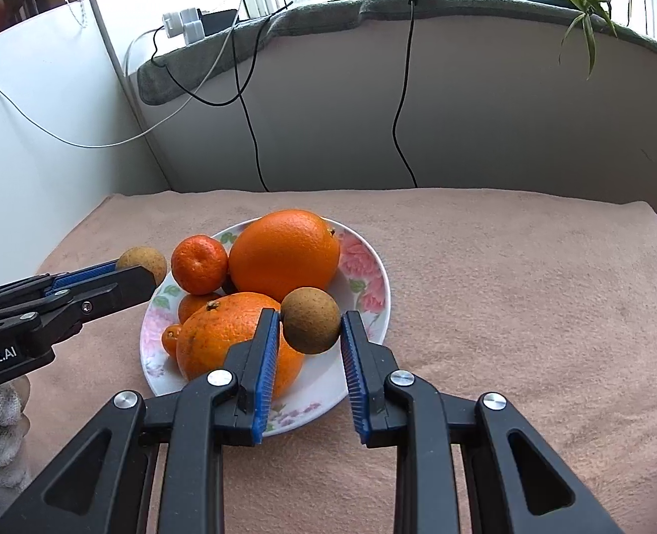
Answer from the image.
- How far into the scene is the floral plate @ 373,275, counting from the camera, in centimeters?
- Roughly 20.1 cm.
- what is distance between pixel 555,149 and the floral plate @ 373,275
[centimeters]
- I get 36.1 cm.
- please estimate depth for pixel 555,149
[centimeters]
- Somewhere near 32.9 cm.
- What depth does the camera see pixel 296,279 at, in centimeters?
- It's about 18.9 cm away.
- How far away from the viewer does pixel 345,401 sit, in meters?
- 0.172 m, roughly.
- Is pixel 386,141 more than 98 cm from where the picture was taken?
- Nope.
